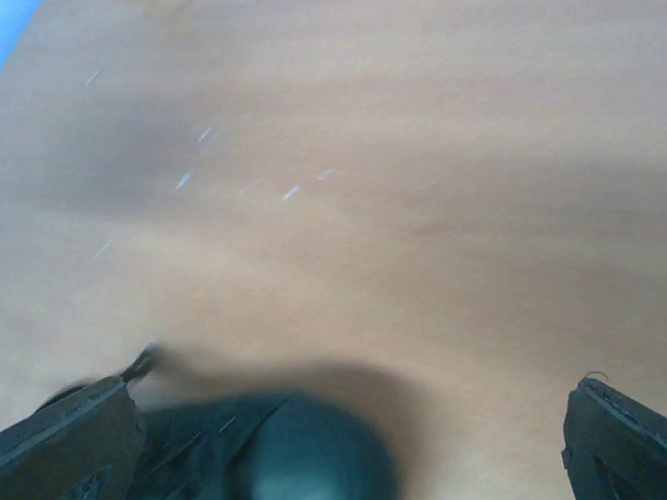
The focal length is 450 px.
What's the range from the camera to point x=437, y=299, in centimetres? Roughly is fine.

22 centimetres

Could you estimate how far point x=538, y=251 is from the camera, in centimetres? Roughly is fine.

20 centimetres

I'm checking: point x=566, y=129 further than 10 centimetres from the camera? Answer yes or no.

yes

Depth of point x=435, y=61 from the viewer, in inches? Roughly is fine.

11 inches

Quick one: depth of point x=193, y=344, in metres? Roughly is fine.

0.28 metres

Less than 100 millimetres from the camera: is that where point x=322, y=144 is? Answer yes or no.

no

